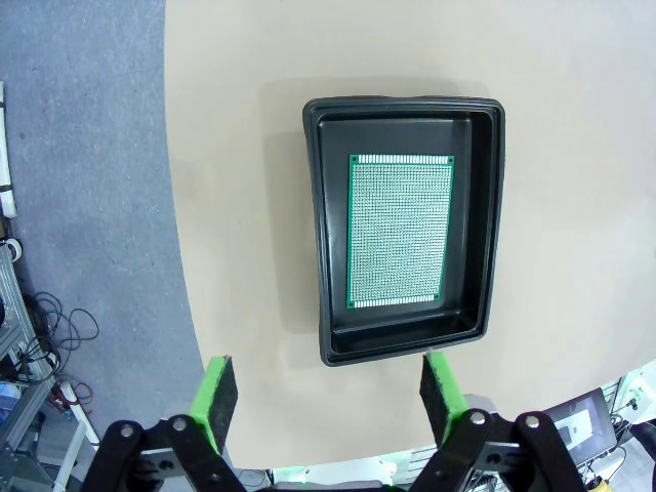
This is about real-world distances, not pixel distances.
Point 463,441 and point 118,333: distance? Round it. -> 141 cm
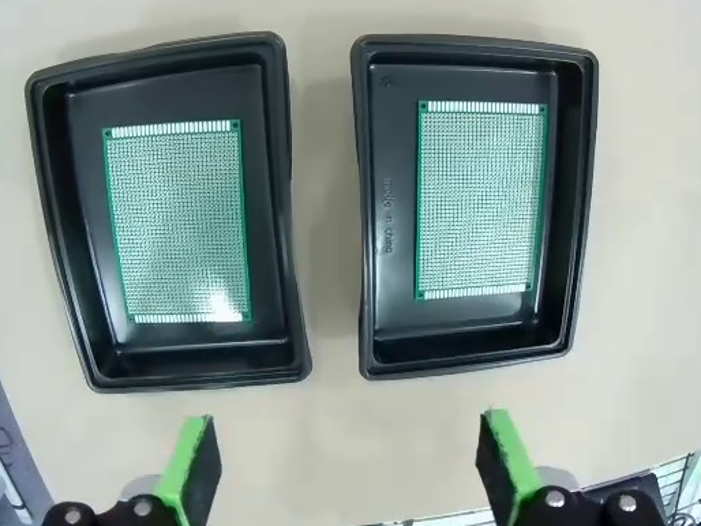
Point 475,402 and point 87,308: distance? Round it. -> 27 cm
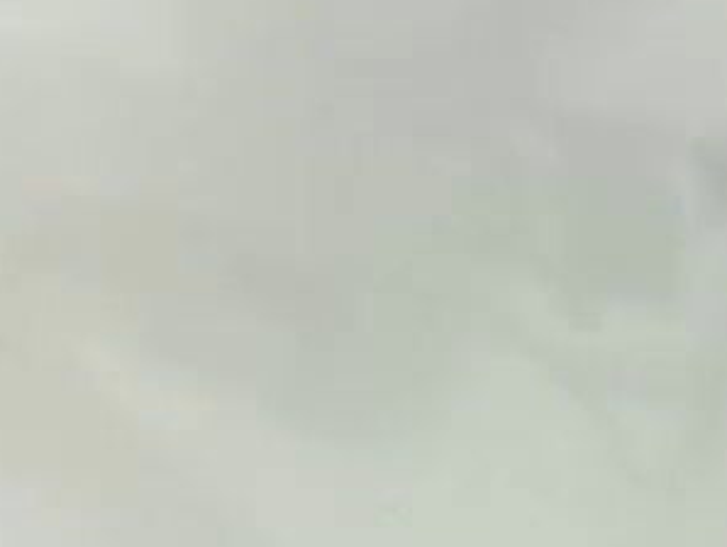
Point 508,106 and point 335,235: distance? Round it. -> 7 cm
